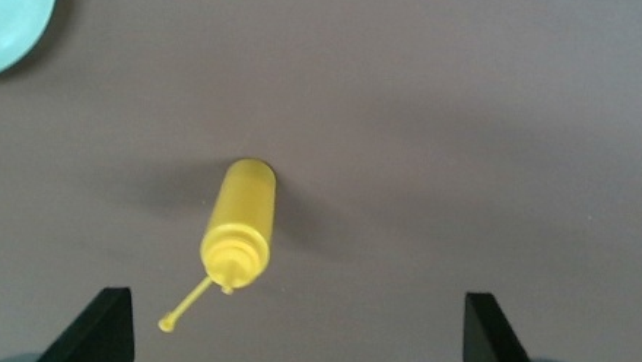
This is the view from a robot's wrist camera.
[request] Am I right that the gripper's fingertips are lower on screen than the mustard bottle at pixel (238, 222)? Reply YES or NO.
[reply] YES
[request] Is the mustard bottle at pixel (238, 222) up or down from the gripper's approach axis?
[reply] down
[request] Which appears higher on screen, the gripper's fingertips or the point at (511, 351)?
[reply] the gripper's fingertips
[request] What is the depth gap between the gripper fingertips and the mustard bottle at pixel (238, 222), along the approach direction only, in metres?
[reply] roughly 0.235 m
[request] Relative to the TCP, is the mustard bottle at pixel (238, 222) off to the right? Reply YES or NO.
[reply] NO
